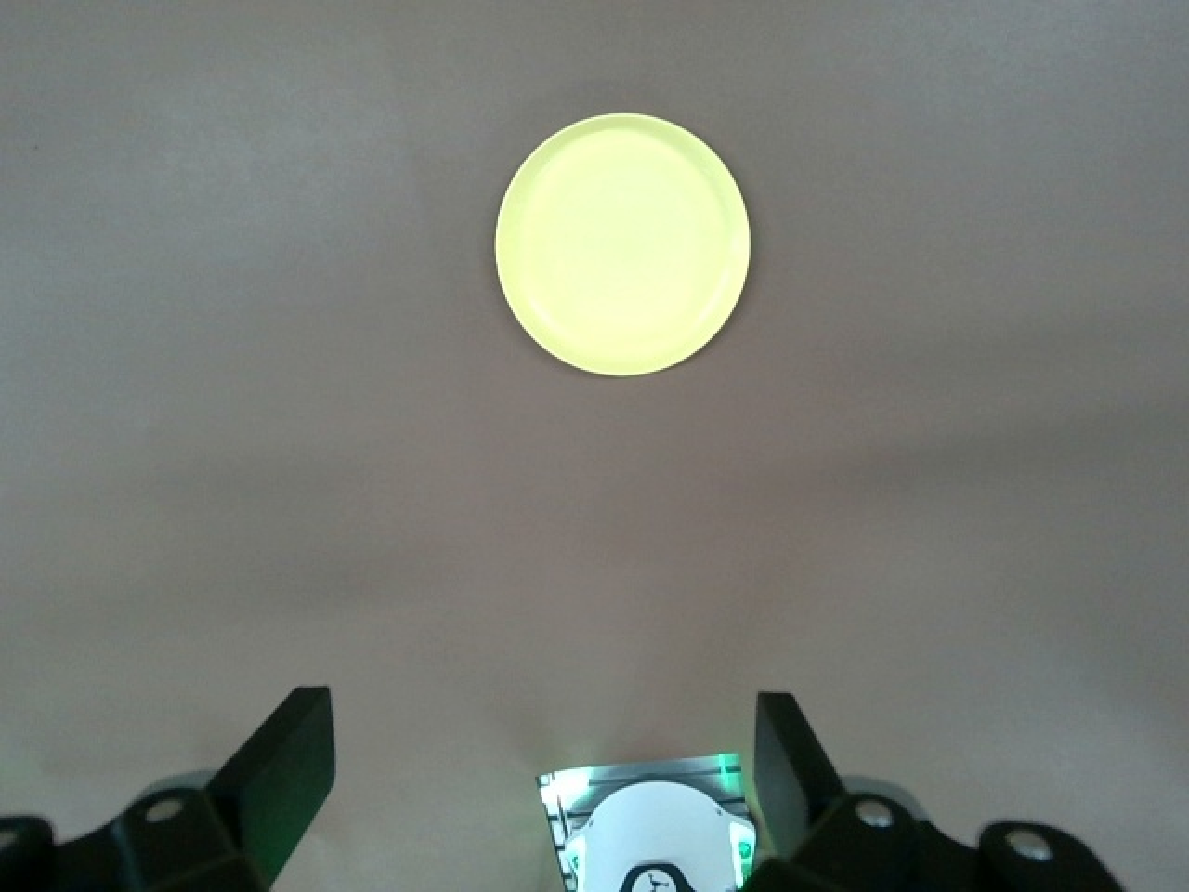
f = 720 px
How far into the scene is the yellow plate, counting from the camera? Answer: approximately 53cm
The yellow plate width? Answer: approximately 19cm
